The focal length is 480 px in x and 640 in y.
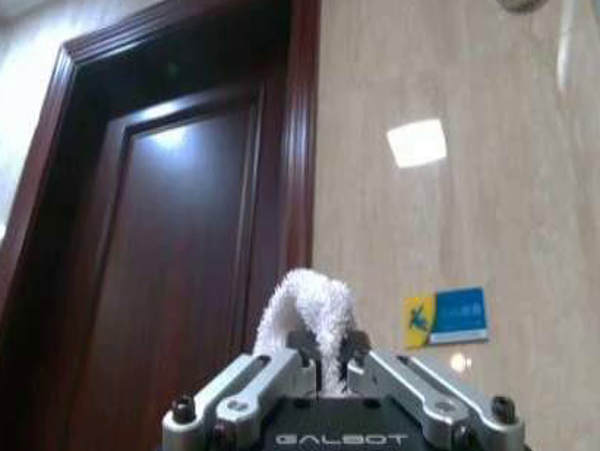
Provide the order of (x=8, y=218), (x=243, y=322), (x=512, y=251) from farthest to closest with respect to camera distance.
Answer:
(x=8, y=218) > (x=243, y=322) > (x=512, y=251)

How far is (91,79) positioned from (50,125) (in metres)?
0.155

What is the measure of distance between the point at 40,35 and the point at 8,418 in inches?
36.73

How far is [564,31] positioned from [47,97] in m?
1.296

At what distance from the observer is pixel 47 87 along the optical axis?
1424mm

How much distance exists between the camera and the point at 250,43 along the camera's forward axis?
121.8cm

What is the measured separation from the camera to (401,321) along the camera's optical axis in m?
0.754

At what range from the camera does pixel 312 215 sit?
0.884m

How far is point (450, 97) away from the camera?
0.856m

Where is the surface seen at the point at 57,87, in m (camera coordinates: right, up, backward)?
(-0.696, 0.299, -1.345)

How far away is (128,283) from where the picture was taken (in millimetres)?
1151

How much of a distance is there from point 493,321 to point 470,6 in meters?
0.472

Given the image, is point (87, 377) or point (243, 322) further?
point (87, 377)

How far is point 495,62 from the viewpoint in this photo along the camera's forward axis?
84.4 cm

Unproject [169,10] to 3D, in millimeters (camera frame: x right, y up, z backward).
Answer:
(-353, 433, -1253)

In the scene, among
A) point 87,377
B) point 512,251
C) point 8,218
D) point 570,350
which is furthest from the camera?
point 8,218

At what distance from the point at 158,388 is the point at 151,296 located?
0.171m

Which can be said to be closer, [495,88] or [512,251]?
[512,251]

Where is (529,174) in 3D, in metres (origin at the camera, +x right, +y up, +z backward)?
(0.363, 0.061, -0.751)

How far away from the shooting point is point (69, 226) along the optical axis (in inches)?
50.52

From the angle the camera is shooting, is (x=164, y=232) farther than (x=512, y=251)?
Yes

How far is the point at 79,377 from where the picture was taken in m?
1.107
